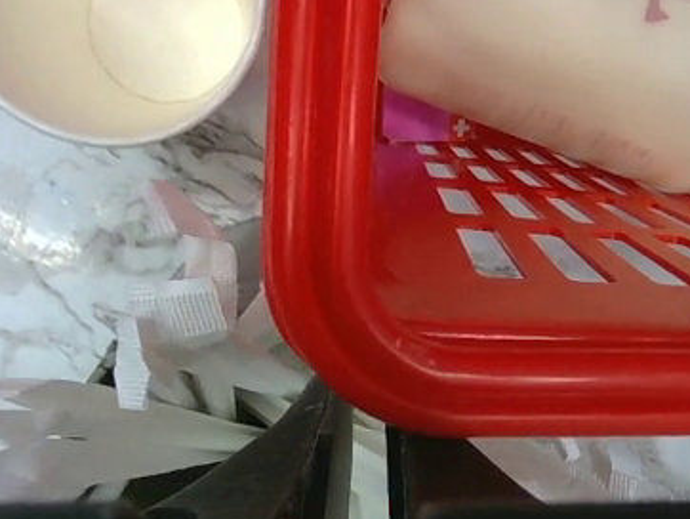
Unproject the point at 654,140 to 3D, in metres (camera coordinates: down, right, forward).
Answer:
(-0.035, 0.092, 0.216)

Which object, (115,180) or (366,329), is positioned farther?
(115,180)

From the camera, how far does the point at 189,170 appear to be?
32.8 cm

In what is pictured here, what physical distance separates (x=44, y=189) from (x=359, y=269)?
26.8 centimetres

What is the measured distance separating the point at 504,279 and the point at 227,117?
221 millimetres

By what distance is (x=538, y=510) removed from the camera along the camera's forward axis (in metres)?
0.03

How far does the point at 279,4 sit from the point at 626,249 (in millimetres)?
105

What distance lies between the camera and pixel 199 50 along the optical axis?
31.4 centimetres

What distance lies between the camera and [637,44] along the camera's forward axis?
0.20m

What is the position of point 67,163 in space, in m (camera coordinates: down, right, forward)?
(-0.040, -0.116, 0.325)

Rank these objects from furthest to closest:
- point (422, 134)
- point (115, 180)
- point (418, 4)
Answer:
point (115, 180)
point (422, 134)
point (418, 4)

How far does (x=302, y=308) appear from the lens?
0.09 meters

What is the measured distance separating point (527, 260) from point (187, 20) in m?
0.22

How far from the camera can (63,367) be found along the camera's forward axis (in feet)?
1.12

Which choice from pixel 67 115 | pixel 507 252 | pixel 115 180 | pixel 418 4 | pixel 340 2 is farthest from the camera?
pixel 115 180

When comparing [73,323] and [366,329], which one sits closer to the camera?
[366,329]

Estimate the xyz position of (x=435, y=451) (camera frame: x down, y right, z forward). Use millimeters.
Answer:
(24, 12, 94)

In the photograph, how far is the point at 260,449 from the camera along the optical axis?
9.7 cm

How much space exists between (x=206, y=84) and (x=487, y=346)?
24.2 centimetres

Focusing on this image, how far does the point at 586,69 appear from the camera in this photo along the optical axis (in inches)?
8.04

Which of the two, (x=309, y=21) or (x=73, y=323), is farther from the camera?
(x=73, y=323)

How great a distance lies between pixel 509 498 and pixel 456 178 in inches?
6.19

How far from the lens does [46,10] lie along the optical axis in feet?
0.86
